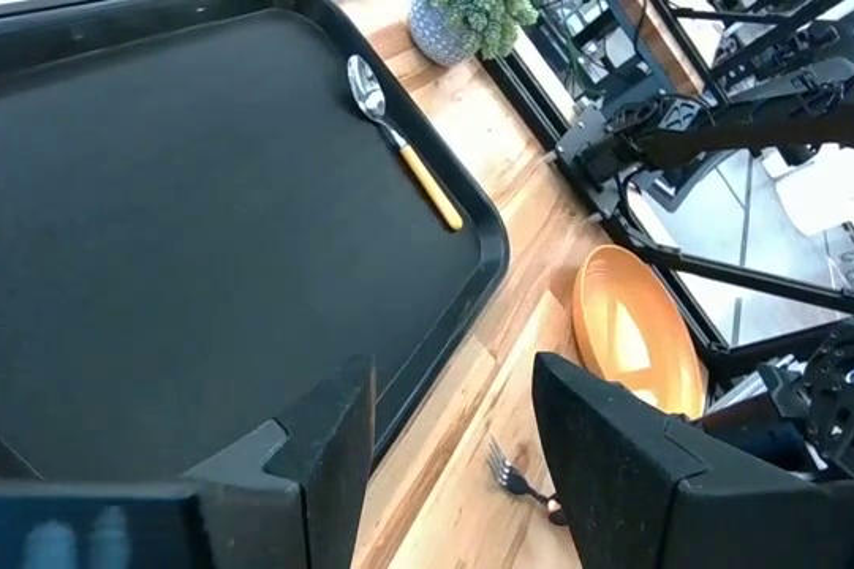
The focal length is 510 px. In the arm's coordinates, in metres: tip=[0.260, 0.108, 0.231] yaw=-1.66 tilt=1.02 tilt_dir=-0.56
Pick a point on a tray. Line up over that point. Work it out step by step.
Tray: at (181, 244)
Spot straight below the gripper: (169, 501)
Offset right in the image ≈ -0.029 m (measured parallel to the ground, though from here the point appears right of the landing spot)
Offset up in the image ≈ 0.158 m
Image right, in the arm's axes = (cos(yaw), sin(yaw)) = (cos(-1.66), sin(-1.66)) = (-0.089, -0.996)
Image up, in the arm's axes = (-sin(yaw), cos(yaw)) = (0.996, -0.089)
Move = offset right × image right + offset up × image up = -0.029 × (-0.089, -0.996) + 0.158 × (0.996, -0.089) = (0.160, 0.015) m
New position = tip + move = (0.260, 0.108) + (0.160, 0.015) = (0.420, 0.123) m
Distance to move = √(0.160² + 0.015²) = 0.161 m
Lined up before the move (within 0.02 m)? 0.161 ≥ 0.02, so no
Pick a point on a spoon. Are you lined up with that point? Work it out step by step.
Spoon: at (367, 92)
Spot straight below the gripper: (169, 501)
Offset right in the image ≈ 0.094 m
Offset up in the image ≈ 0.375 m
Image right, in the arm's axes = (cos(yaw), sin(yaw)) = (cos(-1.66), sin(-1.66)) = (-0.089, -0.996)
Image up, in the arm's axes = (-sin(yaw), cos(yaw)) = (0.996, -0.089)
Move = offset right × image right + offset up × image up = 0.094 × (-0.089, -0.996) + 0.375 × (0.996, -0.089) = (0.365, -0.127) m
New position = tip + move = (0.260, 0.108) + (0.365, -0.127) = (0.625, -0.019) m
Distance to move = √(0.365² + (-0.127)²) = 0.386 m
Lined up (within 0.02 m)? 0.386 ≥ 0.02, so no
